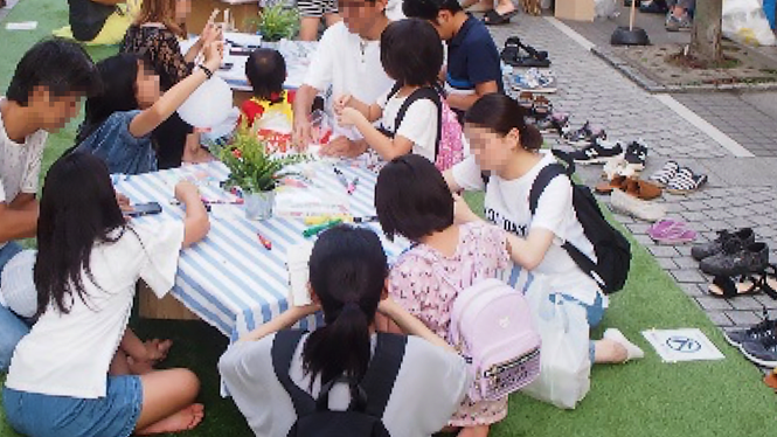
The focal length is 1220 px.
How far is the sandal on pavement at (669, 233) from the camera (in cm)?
628.9
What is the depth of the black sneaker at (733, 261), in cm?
580.9
